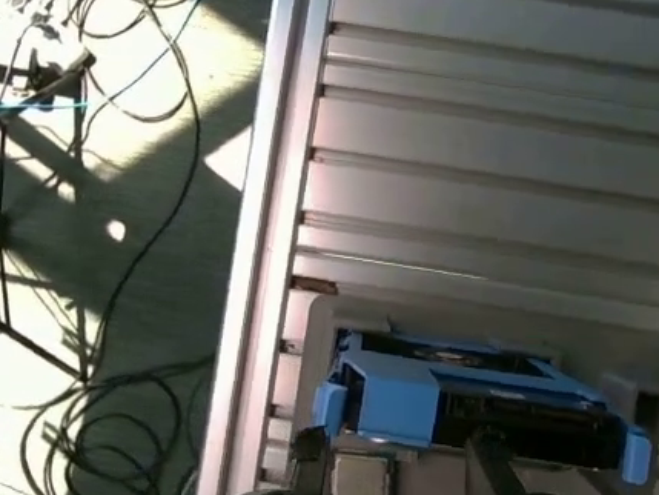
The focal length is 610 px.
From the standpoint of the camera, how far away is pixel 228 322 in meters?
0.378

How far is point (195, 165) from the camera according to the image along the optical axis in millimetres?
1220

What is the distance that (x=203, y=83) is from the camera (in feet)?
3.999

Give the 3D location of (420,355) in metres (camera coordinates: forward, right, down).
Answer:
(0.302, 0.045, 0.054)

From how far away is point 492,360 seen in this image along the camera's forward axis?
0.313 meters

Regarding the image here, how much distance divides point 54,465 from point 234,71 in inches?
34.18

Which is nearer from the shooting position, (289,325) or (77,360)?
(289,325)

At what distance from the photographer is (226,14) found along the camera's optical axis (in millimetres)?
1217

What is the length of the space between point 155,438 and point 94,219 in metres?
0.455

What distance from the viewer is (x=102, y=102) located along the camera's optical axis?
4.032ft

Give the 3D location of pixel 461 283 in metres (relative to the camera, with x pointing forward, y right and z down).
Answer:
(0.368, 0.081, 0.022)

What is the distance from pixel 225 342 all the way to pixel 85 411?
995mm

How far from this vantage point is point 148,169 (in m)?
1.224

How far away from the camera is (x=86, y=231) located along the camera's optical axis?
1.230 m

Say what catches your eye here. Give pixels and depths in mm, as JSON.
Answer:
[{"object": "disk", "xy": [476, 389], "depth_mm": 223}, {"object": "grey holder", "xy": [369, 489], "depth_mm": 350}]

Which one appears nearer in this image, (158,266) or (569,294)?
(569,294)

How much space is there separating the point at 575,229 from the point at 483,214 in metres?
0.057

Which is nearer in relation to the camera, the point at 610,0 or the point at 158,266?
the point at 610,0
